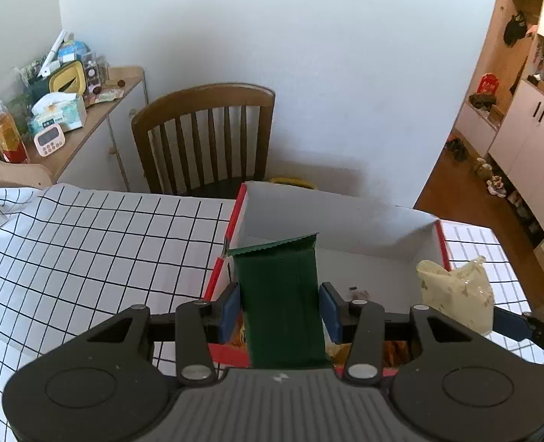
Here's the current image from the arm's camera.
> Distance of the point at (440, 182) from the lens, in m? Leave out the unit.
1.884
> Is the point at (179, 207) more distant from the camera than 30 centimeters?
yes
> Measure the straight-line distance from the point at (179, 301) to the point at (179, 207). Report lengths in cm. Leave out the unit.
17.7
